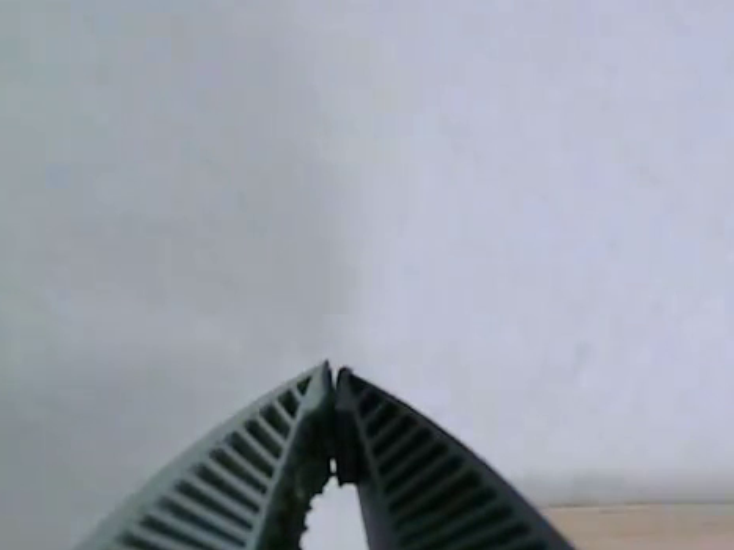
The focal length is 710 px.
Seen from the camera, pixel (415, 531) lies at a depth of 0.09 m.
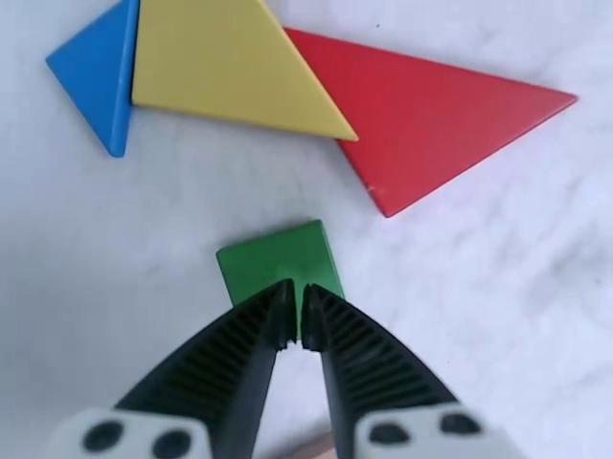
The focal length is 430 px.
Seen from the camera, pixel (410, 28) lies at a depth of 0.13 m.
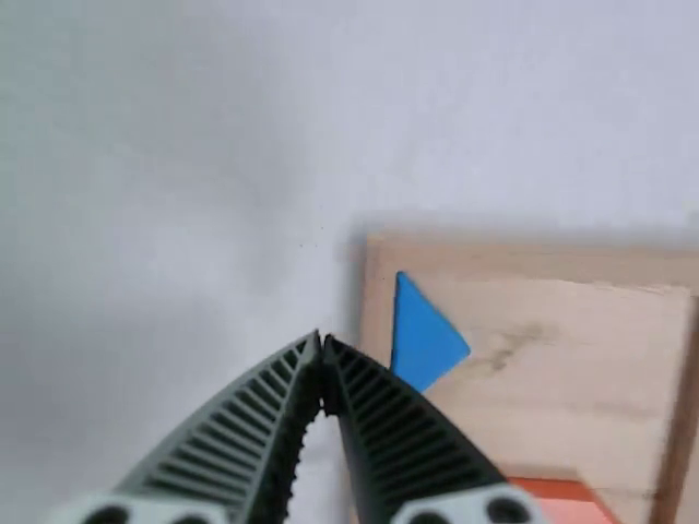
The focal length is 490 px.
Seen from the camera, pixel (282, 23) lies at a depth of 0.14 m.
